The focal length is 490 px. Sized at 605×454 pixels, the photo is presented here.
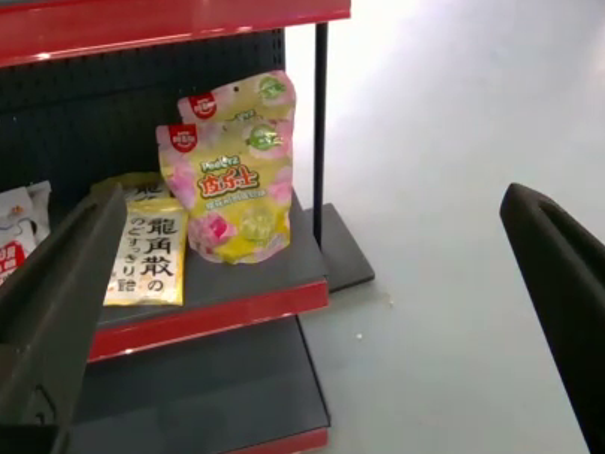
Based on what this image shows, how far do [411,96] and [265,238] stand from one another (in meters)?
1.355

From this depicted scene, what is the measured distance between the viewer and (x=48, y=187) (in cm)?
77.5

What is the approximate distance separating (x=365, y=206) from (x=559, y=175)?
2.202ft

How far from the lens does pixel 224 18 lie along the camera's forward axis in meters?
0.371

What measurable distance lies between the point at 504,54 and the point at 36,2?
2106 mm

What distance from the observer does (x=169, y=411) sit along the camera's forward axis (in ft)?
3.161

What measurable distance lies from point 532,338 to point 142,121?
3.381 feet

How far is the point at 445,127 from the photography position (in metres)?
1.745

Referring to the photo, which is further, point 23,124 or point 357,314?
point 357,314

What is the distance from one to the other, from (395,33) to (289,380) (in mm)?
1666

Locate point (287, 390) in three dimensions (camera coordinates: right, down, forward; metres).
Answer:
(-0.031, 0.335, 1.006)

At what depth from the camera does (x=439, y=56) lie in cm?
204.0

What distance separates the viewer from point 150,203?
2.445 feet

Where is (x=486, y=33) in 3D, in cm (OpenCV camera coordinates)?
(80.5, -85.1, 217.9)

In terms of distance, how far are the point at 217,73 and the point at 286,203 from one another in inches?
9.69

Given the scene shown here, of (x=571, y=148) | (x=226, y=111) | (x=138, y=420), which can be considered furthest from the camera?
(x=571, y=148)

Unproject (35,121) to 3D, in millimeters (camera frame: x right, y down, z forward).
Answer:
(-400, -158, 707)

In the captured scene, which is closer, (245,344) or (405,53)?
(245,344)

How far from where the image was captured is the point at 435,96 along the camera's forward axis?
1.858 metres

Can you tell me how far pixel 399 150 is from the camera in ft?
5.427

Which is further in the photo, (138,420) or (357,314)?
(357,314)

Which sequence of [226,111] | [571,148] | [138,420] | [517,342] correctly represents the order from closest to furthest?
1. [226,111]
2. [138,420]
3. [517,342]
4. [571,148]

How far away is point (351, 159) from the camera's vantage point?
161.2cm
